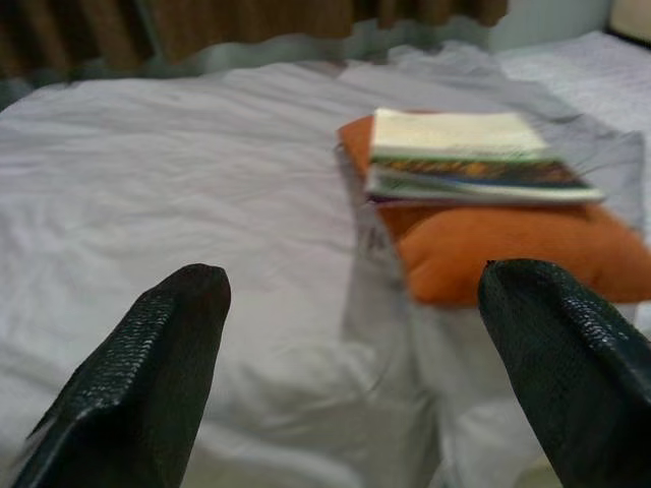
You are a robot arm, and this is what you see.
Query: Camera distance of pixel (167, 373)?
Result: 2.6 inches
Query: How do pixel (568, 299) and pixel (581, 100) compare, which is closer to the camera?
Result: Pixel (568, 299)
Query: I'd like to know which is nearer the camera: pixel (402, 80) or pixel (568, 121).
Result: Pixel (568, 121)
